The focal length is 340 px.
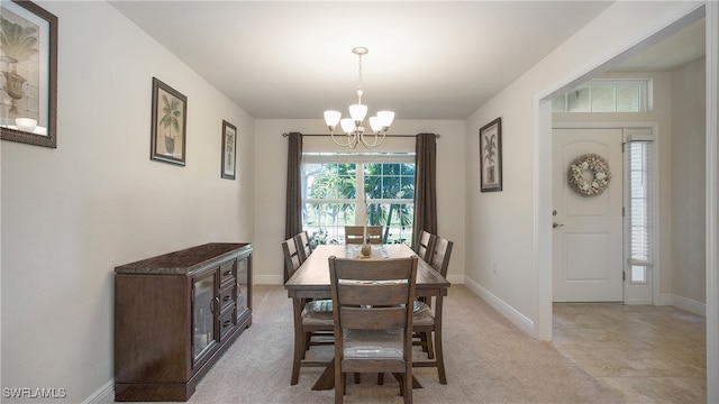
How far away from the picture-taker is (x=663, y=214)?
13.0 feet

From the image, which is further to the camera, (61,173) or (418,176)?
(418,176)

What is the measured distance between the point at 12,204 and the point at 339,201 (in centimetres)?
379

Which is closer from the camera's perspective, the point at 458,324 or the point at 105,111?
the point at 105,111

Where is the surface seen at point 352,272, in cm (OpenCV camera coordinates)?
(-4, 35, 168)

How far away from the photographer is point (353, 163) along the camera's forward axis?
5047 millimetres

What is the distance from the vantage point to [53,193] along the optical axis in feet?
5.53

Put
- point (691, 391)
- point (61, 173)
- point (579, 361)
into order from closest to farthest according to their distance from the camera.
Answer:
point (61, 173)
point (691, 391)
point (579, 361)

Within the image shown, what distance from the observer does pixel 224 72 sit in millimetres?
3193

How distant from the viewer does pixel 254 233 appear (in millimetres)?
4988

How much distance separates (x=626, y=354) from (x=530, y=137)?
1925 mm

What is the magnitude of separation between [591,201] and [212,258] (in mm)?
4100

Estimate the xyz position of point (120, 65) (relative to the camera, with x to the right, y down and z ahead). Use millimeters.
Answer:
(-1527, -873, 2176)

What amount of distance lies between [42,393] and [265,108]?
11.6ft

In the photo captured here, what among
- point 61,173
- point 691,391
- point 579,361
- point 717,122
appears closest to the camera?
point 717,122

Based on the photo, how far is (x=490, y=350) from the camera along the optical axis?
9.04ft

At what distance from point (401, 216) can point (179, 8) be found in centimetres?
378

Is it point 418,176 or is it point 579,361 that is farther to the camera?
point 418,176

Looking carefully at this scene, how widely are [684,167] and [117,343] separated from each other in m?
5.53

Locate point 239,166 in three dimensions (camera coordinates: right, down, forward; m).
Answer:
(-1.54, -0.46, 4.39)

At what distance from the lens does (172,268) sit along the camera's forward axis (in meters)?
2.06

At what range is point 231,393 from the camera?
7.05ft

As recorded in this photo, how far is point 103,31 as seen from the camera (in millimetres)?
2031
